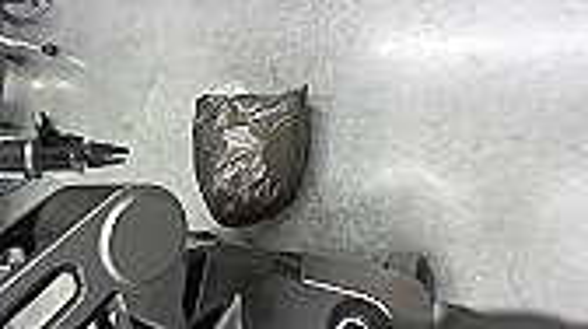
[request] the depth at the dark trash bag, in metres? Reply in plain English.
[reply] The camera is 0.689 m from the dark trash bag.
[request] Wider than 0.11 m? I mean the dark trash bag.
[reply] Yes.
